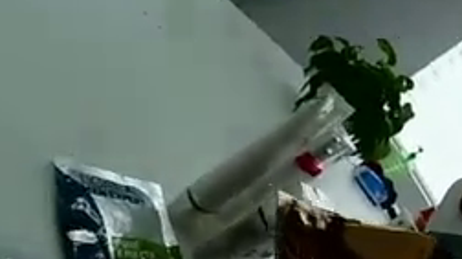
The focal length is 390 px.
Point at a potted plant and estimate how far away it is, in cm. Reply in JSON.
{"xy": [373, 87], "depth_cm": 100.8}
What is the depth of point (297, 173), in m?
0.35
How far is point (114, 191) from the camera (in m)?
0.30
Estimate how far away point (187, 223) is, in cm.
34.5
